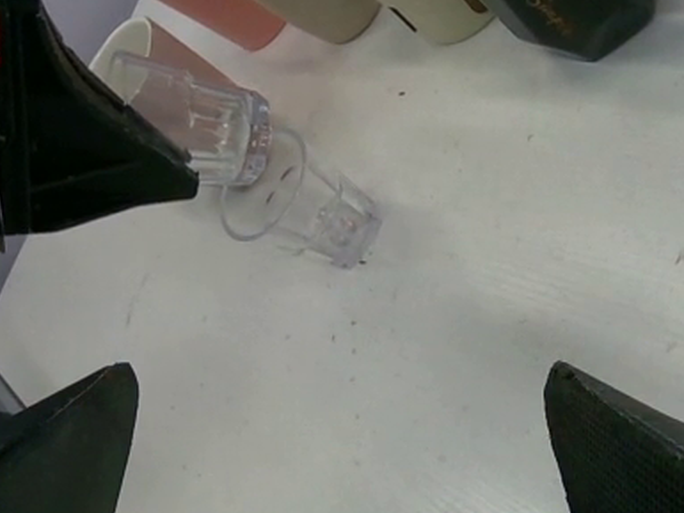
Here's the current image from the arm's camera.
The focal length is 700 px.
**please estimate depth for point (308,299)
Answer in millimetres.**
414

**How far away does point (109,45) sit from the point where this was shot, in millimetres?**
461

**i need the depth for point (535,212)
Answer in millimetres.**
330

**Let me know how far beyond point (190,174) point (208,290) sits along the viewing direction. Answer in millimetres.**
174

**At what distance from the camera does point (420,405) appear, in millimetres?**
335

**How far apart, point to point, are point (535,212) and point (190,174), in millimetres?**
160

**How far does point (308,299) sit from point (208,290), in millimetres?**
100

